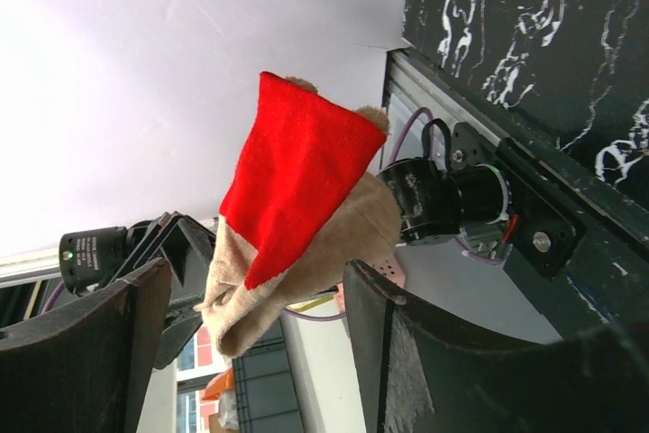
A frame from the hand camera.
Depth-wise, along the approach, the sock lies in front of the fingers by 1.2 centimetres.
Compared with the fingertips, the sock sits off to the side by 2.0 centimetres right.
